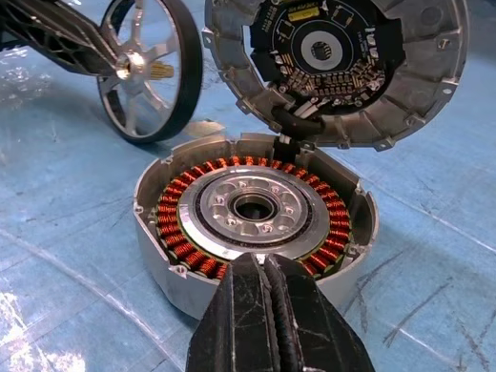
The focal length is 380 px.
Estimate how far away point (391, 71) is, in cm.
13.2
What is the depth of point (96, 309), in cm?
15.1
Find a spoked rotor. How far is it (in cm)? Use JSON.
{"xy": [150, 95], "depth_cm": 23.0}
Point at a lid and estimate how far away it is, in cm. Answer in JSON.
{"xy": [343, 73], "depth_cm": 14.3}
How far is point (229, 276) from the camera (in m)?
0.082
